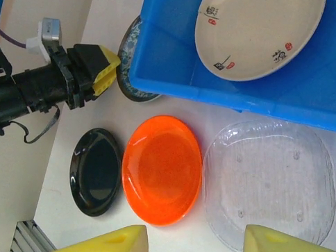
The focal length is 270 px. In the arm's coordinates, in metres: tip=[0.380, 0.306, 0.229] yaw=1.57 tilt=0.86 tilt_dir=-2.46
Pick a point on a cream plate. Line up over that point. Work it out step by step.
Cream plate: at (259, 23)
Where the gripper would land: (324, 205)
Offset right in the picture ≈ -0.049 m
Offset up in the picture ≈ 0.199 m
Picture right, in the arm's axes = (cos(yaw), sin(yaw)) = (cos(1.57), sin(1.57)) = (0.001, 1.000)
Picture up, in the arm's axes = (-sin(yaw), cos(yaw)) = (-1.000, 0.001)
Move = offset right × picture right + offset up × picture up = -0.049 × (0.001, 1.000) + 0.199 × (-1.000, 0.001) = (-0.199, -0.049) m
Goal = tip + move = (0.380, 0.306) + (-0.199, -0.049) = (0.181, 0.257) m
Length of the move = √((-0.199)² + (-0.049)²) = 0.205 m
Lined up to begin with (within 0.02 m)? 0.205 ≥ 0.02, so no
